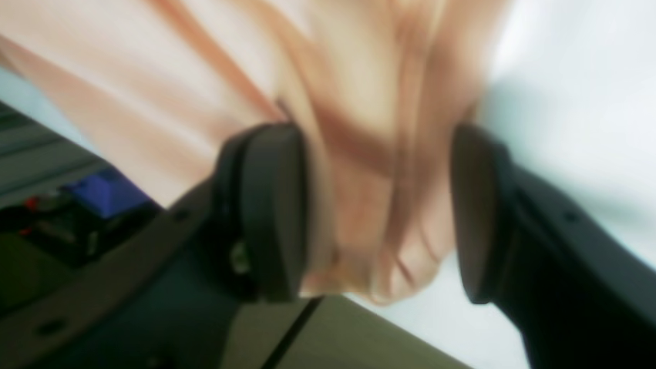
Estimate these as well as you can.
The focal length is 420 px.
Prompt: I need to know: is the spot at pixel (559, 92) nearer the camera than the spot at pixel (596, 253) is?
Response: No

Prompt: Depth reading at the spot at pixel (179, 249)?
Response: 75 millimetres

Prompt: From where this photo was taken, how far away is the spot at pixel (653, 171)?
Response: 111 millimetres

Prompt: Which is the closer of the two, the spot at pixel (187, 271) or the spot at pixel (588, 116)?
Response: The spot at pixel (187, 271)

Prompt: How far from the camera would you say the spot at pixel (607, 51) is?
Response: 104 millimetres

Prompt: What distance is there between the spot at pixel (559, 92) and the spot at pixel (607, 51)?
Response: 16 millimetres

